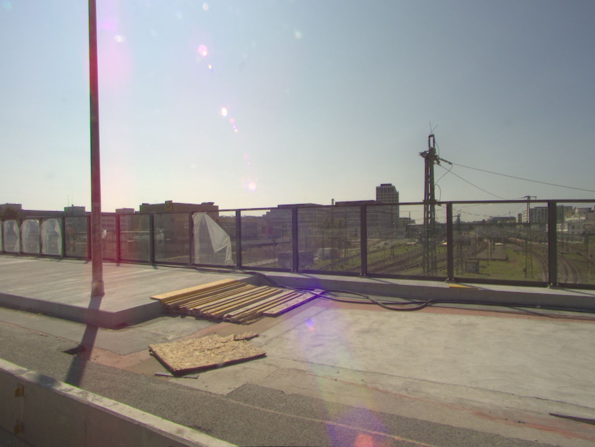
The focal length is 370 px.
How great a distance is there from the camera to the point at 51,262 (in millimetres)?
13924

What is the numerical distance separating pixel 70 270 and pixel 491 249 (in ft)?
39.6

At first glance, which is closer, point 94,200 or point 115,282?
point 94,200

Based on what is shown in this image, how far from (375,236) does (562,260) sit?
3917 millimetres

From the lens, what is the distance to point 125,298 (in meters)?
7.10

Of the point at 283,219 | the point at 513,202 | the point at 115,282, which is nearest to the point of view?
the point at 513,202

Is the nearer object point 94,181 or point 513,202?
point 94,181

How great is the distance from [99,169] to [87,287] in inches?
110

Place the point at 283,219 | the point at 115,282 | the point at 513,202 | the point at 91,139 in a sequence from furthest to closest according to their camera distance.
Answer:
the point at 283,219 → the point at 115,282 → the point at 513,202 → the point at 91,139

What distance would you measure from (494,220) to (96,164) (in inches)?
347

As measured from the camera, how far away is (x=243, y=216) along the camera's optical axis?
11.3 metres

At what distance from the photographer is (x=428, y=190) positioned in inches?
768

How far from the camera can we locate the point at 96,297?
7.23m

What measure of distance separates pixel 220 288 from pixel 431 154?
1471 cm

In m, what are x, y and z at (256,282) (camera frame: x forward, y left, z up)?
(9.89, 1.13, -1.56)

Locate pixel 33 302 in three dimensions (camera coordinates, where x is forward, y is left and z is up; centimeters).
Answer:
(724, 549, -158)

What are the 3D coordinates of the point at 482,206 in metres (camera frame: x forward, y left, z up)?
(8.62, -4.20, 0.36)

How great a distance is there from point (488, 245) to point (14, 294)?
1069 cm

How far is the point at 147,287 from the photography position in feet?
27.2

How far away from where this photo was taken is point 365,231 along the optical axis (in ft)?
31.0

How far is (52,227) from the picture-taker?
16450 mm

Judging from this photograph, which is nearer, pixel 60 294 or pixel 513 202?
pixel 60 294

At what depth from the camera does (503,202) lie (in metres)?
8.45
